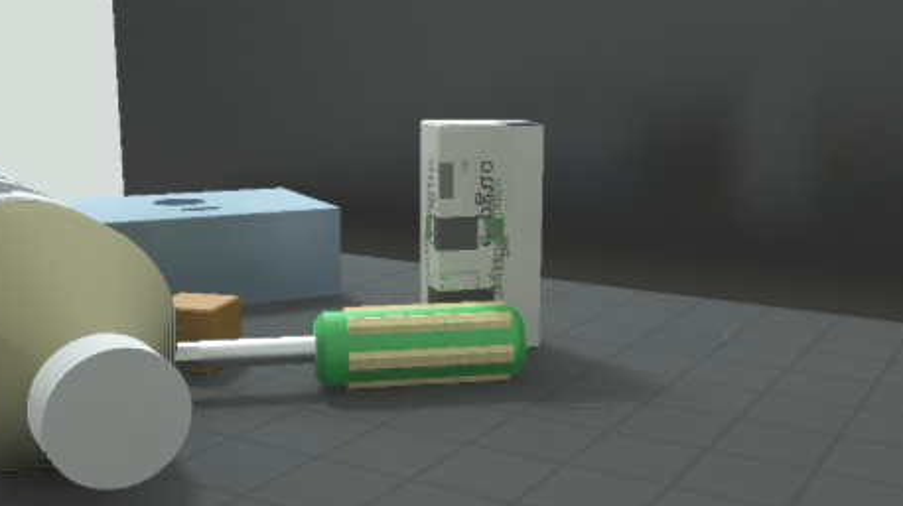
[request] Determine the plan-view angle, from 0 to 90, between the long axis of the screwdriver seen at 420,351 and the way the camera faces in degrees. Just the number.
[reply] 80
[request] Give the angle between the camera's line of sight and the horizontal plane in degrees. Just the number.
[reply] 11
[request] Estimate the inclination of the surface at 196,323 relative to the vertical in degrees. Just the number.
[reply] 0
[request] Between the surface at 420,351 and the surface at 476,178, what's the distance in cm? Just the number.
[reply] 7.1
